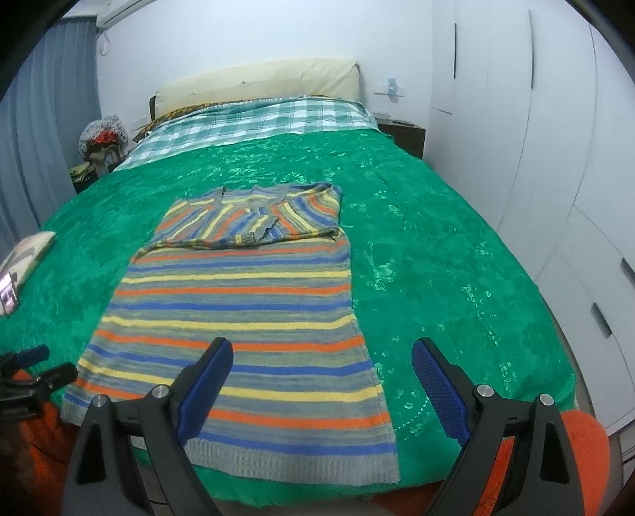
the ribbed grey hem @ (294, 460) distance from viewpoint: 6.1 in.
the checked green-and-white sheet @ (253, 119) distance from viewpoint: 49.1 in.
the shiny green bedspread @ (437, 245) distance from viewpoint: 13.7 in.
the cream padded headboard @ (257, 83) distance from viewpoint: 50.9 in.
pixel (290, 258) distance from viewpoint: 13.4 in.
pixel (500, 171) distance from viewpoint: 37.4 in.
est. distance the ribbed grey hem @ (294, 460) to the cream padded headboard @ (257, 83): 75.1 in.
